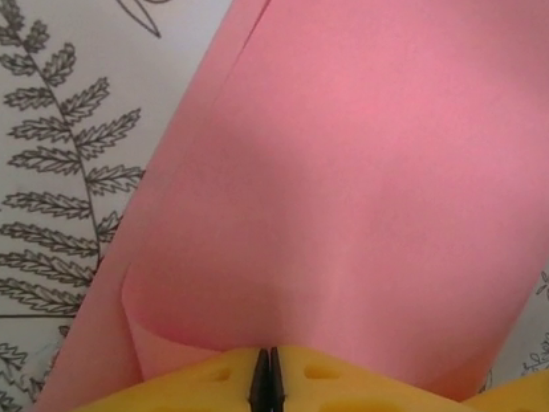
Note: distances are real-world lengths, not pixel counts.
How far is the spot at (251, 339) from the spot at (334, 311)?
about 18 mm

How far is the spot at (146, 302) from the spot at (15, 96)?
about 36 mm

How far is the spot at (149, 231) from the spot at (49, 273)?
about 15 mm

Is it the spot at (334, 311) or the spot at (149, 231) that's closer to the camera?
the spot at (149, 231)

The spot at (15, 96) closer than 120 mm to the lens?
yes

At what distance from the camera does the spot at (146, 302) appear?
about 82 mm

